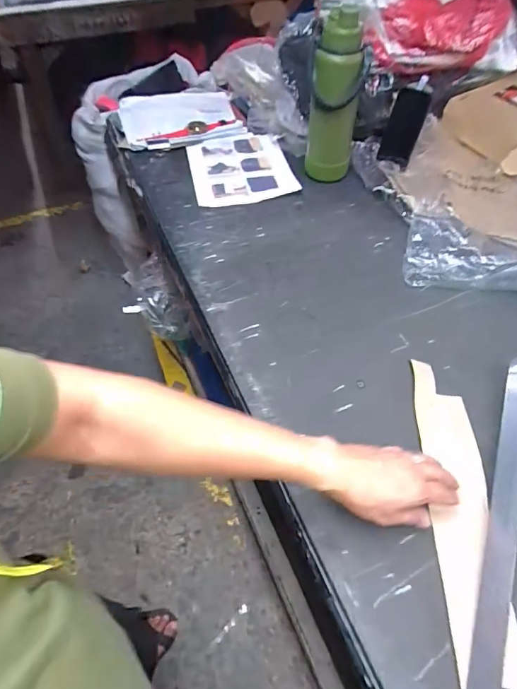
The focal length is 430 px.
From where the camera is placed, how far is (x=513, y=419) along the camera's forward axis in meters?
0.527

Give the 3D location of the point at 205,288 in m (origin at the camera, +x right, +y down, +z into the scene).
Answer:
(-0.089, -0.094, 0.724)

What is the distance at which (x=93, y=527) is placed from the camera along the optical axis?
1.338 meters

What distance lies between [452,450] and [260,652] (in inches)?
36.13

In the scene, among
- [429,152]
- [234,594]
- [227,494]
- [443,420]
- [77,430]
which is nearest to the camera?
[77,430]

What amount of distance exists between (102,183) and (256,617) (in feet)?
4.497

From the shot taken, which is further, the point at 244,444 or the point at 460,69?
the point at 460,69

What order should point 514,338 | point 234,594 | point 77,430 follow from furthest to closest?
1. point 234,594
2. point 514,338
3. point 77,430

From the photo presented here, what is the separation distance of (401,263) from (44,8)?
251.7 centimetres

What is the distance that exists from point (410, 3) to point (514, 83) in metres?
0.346

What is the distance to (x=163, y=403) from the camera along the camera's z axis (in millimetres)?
373

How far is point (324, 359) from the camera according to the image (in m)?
0.642

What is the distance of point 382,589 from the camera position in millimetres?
458

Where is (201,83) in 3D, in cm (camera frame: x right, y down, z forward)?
(-16.7, -76.2, 124.4)

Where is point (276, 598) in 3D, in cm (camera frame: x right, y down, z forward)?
(4.9, 70.8, 120.5)

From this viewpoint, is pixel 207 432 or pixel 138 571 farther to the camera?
pixel 138 571

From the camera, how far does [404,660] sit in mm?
419

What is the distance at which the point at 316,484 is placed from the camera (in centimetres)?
40.7

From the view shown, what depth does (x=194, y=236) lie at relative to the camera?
811 mm

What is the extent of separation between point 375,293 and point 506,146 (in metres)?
0.552

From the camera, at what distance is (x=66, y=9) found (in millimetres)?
2151

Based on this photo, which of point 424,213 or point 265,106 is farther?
point 265,106

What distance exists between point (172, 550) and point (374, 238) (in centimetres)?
106.6
